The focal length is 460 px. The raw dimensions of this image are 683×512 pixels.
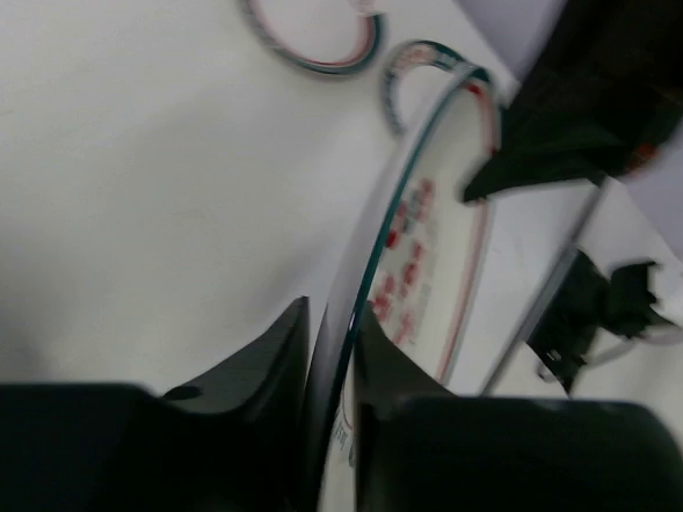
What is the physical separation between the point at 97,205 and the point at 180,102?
13.6cm

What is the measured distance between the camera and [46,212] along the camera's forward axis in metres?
0.392

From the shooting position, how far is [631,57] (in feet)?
0.589

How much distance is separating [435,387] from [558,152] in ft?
0.589

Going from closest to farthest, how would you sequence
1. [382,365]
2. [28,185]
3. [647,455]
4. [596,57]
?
[647,455] < [382,365] < [596,57] < [28,185]

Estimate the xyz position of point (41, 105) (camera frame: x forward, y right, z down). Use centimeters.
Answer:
(40.6, -27.0, -13.5)

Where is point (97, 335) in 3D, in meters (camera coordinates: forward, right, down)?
(0.390, -0.210, 0.068)

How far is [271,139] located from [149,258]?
0.185 meters

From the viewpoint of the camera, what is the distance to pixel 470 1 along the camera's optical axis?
728mm

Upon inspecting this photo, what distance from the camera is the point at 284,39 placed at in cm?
53.6

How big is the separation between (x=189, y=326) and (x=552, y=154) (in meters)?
0.339

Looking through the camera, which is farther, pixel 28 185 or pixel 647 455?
pixel 28 185

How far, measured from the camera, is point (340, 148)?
539mm

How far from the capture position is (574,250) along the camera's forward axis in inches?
26.96

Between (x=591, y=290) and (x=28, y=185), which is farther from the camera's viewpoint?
(x=591, y=290)

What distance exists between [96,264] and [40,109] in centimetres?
15.0

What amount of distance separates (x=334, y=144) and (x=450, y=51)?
269mm

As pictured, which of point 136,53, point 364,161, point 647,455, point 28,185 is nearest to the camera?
point 647,455

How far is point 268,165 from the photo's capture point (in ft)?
1.620

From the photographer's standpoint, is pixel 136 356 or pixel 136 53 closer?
pixel 136 356

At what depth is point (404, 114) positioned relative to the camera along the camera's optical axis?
590 millimetres

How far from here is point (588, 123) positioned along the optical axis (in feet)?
0.674

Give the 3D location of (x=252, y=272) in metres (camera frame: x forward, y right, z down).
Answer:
(0.462, -0.090, 0.017)
